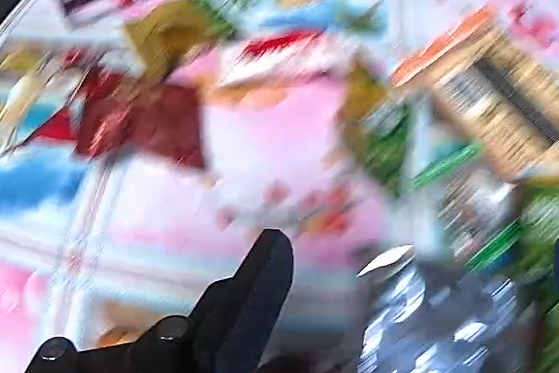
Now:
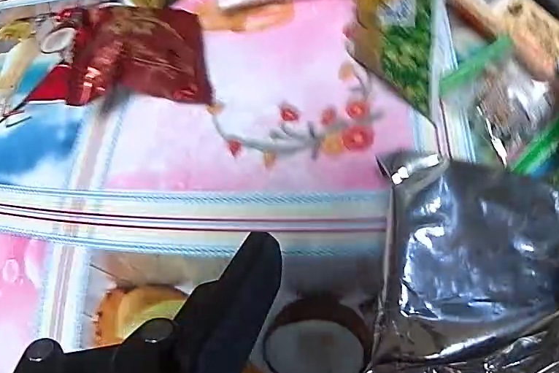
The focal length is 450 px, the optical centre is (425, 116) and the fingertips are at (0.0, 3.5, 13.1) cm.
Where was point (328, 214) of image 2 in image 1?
[308, 288]
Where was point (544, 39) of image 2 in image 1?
[512, 147]
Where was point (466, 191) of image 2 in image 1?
[430, 279]
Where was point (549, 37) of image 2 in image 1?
[517, 145]
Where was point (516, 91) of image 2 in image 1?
[481, 195]
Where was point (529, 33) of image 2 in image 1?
[499, 140]
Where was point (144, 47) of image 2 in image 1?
[149, 113]
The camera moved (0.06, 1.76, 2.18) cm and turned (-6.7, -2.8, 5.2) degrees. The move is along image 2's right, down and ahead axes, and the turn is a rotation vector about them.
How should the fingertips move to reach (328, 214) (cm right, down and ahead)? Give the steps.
In image 1: (308, 288)
Lens distortion: too large to triangulate
Depth by eye ≈ 14.9 cm
Right of the camera = (x − centre x) × depth / focal length = (328 − 425) × 14.9 / 450 = -3.2 cm
Down from the camera = (y − centre y) × depth / focal length = (214 − 116) × 14.9 / 450 = 3.2 cm
From the fingertips = (right, down, depth) − fingertips = (-3.2, 3.2, 14.9) − (0.0, 3.5, 13.1) = (-3.2, -0.3, 1.8) cm
Between the fingers? no
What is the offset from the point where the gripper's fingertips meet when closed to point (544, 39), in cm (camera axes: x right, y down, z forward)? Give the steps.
In image 1: (512, 147)
Lens distortion: small
With the camera's turn undone = (512, 147) rotated by (6.7, 2.8, -5.2) degrees = (535, 85)
Parallax in y = 85 − 39 = 46 px
Pixels from centre = 85 − 116 = -31 px
Depth = (focal length × move down − pixels from centre × move ahead) / parallax = (450 × 1.76 − (-31) × 2.18) / 46 = (792 − (-67.58)) / 46 = 859.58 / 46 = 18.7 cm
Right of the camera ≈ 5.1 cm
Down from the camera ≈ -3.3 cm
From the fingertips = (right, down, depth) − fingertips = (5.1, -3.3, 18.7) − (0.0, 3.5, 13.1) = (5.1, -6.8, 5.6) cm
Between the fingers? no
